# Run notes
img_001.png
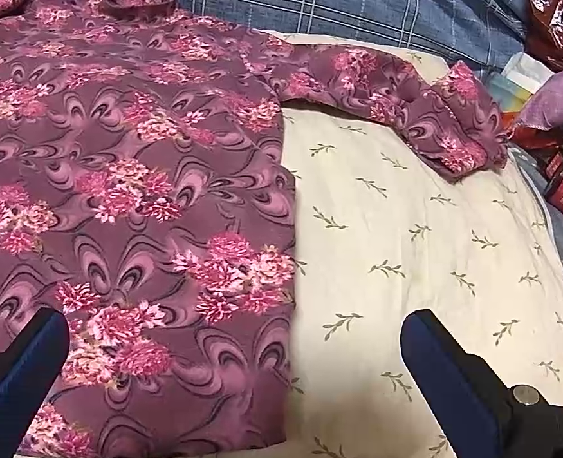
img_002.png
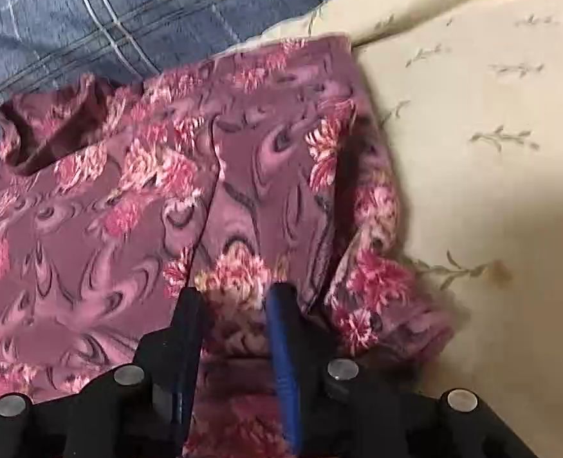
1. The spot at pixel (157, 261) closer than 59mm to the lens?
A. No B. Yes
A
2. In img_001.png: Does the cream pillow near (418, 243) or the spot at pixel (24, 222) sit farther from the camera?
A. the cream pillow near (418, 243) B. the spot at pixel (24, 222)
A
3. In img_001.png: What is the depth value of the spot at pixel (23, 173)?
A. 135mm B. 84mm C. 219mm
C
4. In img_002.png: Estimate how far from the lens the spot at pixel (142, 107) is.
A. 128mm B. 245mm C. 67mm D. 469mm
B
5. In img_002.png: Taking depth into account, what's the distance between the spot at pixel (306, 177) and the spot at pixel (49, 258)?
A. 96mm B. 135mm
B
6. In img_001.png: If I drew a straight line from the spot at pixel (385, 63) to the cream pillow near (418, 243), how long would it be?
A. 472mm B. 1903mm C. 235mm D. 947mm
C
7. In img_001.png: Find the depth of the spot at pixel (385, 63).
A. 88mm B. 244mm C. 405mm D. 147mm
C
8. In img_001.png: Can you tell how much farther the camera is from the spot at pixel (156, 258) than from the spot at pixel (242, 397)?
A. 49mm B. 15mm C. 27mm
A
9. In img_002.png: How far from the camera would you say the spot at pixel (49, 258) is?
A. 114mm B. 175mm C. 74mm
B
